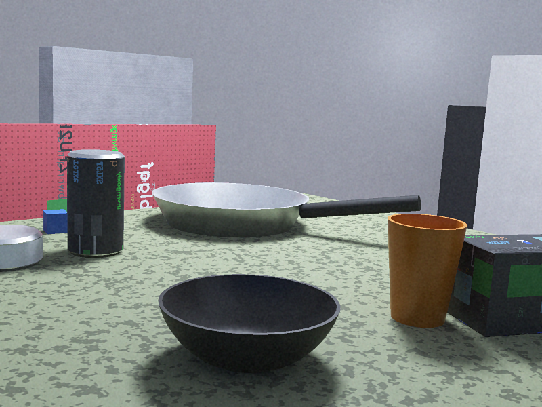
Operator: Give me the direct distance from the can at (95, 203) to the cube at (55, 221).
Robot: That's roughly 15.0 centimeters.
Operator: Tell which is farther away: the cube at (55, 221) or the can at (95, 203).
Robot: The cube is the more distant one.
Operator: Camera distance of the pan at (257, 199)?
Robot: Looks like 107.0 centimeters.
